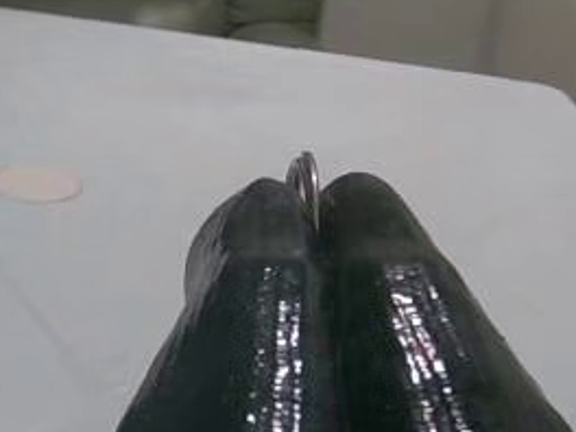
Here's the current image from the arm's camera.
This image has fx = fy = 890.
How far off is the spot at (348, 201) from whoever took this picture in centimeters?
9 centimetres.
Estimate the camera's range to the spot at (86, 413). I need it in centimeters.
29 centimetres.
Say whether the spot at (391, 417) is located less than 10 centimetres from the camera that shot this. Yes or no?
Yes.
Estimate the camera's range to the spot at (243, 265). I need it in centimeters.
7 centimetres.
distance camera the spot at (160, 214)
I need it in centimeters.
44 centimetres.
Please give distance of the spot at (160, 214) from the spot at (243, 265). I need it in centimeters.
37 centimetres.
How much distance separates the camera from the spot at (3, 51) in centimeters?
75 centimetres.
how far away is the spot at (3, 51) from the spot at (348, 201)
I need it in centimeters.
72 centimetres.
